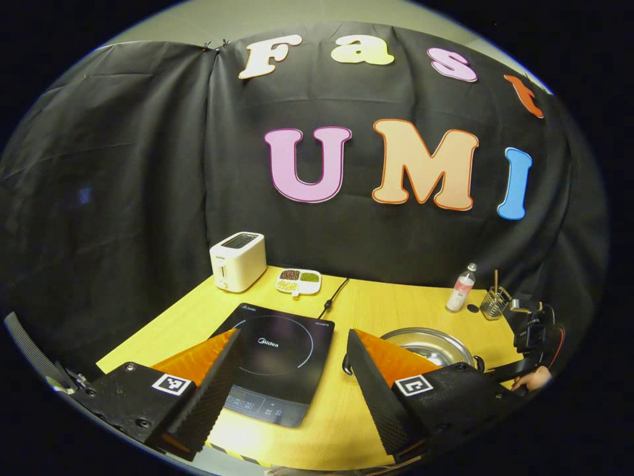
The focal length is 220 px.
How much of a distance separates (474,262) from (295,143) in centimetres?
79.7

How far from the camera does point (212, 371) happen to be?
0.253 feet

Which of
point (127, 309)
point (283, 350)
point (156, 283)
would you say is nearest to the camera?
point (283, 350)

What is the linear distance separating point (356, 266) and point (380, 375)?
67.5cm

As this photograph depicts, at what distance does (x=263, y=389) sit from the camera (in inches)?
10.56

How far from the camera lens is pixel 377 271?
73.6 centimetres

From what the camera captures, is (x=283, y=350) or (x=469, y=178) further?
(x=469, y=178)

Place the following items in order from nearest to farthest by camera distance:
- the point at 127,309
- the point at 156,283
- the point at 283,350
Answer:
1. the point at 283,350
2. the point at 127,309
3. the point at 156,283

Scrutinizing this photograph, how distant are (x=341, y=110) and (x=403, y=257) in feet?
1.962

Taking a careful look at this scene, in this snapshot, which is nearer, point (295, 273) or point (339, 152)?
point (339, 152)

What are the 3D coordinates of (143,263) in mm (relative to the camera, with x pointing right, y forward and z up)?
(-618, 565, -102)

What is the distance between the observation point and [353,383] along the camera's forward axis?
337mm

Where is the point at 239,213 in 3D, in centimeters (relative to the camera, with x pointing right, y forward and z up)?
(-30.3, 78.2, 11.2)

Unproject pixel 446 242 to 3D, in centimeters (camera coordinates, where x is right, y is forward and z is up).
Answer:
(45.2, 63.3, -1.4)

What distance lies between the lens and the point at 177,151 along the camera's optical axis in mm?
631

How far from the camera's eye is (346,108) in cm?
55.5

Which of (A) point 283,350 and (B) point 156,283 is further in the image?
(B) point 156,283

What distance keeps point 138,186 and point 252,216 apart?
0.461 meters

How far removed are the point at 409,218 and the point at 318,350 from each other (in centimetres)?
51.8

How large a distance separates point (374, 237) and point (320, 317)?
0.343m

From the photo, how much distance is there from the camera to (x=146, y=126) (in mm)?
466

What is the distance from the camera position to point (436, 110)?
1.589 ft

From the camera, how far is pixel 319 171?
2.167ft
